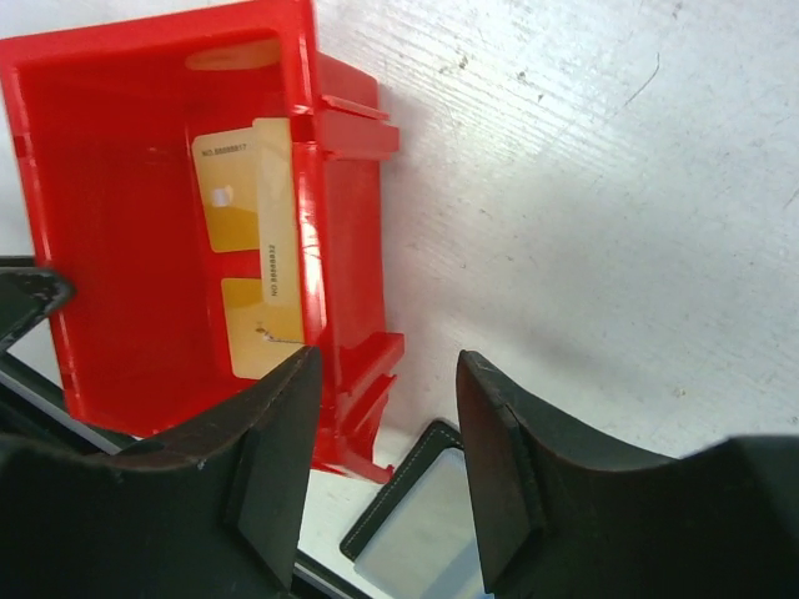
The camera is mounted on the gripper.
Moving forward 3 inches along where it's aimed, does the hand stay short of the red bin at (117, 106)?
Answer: Yes.
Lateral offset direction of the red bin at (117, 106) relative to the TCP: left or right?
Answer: left
